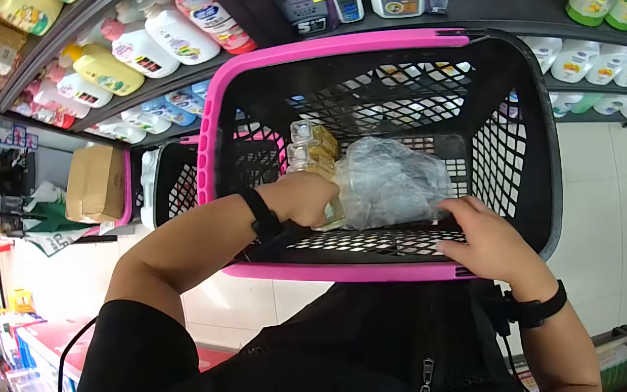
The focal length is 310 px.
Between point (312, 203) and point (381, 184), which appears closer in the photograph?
point (312, 203)

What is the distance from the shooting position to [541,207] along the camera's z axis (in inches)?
14.48

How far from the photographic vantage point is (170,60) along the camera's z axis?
1.966 ft

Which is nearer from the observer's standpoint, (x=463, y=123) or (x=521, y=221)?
(x=521, y=221)

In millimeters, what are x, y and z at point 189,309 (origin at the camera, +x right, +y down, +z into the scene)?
(-672, 596, 1493)

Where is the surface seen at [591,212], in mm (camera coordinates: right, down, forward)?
(1313, 81, 1041)

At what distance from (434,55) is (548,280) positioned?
38.6cm

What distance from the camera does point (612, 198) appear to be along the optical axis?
969 mm

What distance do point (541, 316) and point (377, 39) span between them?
44.8 centimetres

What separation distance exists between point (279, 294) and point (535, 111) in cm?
128.7

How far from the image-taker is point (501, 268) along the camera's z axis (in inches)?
12.17

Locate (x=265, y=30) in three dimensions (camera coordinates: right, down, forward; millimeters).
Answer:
(-97, -307, 519)

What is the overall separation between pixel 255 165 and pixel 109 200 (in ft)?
2.533

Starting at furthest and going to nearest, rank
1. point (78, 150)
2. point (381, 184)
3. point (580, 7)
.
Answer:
1. point (78, 150)
2. point (381, 184)
3. point (580, 7)

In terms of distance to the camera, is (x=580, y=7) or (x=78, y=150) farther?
(x=78, y=150)

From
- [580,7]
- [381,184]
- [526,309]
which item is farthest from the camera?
[381,184]

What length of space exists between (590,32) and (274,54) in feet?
2.160

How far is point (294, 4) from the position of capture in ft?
1.516

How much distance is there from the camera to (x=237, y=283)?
1.438 m

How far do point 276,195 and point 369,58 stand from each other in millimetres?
289

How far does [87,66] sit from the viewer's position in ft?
1.763

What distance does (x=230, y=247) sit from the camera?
1.156 ft

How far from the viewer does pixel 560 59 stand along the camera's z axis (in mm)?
594
